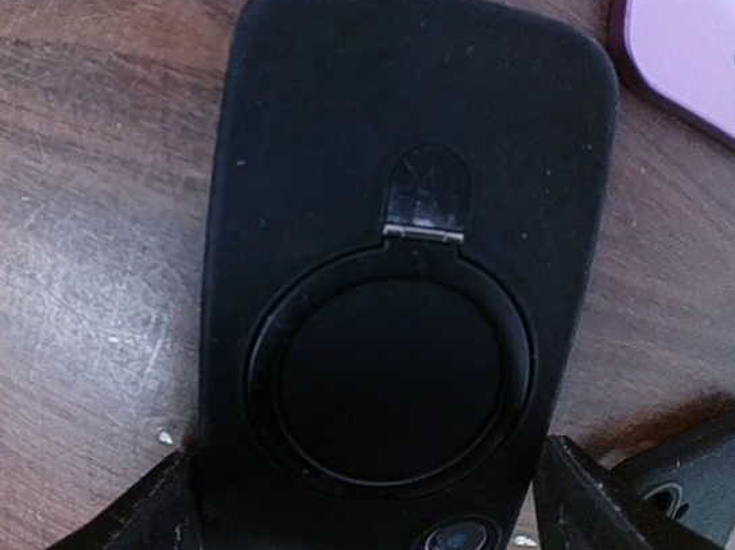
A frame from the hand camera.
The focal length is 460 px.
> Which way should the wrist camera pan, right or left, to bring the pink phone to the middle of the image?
right
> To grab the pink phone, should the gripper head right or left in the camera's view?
right
